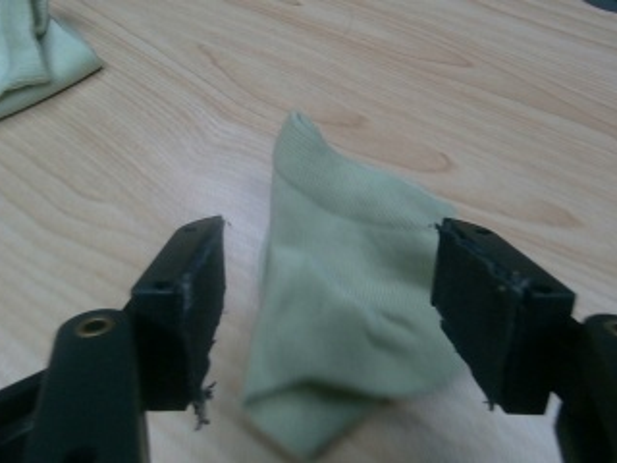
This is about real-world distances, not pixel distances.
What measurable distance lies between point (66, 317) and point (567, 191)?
0.19 metres

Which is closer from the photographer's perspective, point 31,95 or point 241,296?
point 241,296

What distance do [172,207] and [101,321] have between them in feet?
0.34

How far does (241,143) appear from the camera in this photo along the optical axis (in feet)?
0.59

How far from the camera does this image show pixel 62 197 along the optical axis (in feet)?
0.54

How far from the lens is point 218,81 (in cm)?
19.9

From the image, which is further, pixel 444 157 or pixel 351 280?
pixel 444 157

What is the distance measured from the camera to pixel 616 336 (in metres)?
0.07

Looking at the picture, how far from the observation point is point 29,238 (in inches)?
6.15

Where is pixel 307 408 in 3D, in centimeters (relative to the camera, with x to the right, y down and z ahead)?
(0.0, 4.8, 11.3)

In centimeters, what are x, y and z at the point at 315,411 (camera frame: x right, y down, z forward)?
(0.2, 4.9, 11.3)

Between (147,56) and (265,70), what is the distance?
2.43 inches

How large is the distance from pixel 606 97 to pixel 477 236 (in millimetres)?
156

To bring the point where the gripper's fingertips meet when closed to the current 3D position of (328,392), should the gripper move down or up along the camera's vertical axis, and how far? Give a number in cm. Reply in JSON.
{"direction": "down", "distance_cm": 3.6}

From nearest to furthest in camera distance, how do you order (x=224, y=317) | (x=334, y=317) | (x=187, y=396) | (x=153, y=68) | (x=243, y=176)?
(x=187, y=396), (x=334, y=317), (x=224, y=317), (x=243, y=176), (x=153, y=68)

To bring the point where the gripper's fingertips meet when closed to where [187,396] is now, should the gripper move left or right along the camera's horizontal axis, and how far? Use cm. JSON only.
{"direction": "left", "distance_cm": 2.5}

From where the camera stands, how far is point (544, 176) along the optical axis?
0.565 ft

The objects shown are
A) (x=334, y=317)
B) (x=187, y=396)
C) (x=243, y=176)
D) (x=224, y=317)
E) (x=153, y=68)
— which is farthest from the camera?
(x=153, y=68)

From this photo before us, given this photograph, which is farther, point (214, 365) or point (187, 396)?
point (214, 365)

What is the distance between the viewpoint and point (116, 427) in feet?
0.15

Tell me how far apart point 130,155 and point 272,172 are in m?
0.06

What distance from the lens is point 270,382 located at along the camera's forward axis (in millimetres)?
114

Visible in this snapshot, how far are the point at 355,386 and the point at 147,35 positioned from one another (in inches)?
8.01

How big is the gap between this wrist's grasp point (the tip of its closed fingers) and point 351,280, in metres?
0.02

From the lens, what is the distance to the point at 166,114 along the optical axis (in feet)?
0.62

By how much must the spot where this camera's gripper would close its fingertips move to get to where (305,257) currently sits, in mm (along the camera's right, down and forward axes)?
(-4, 2, 23)

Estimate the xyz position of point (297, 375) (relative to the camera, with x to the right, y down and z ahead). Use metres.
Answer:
(-0.003, 0.037, 0.108)
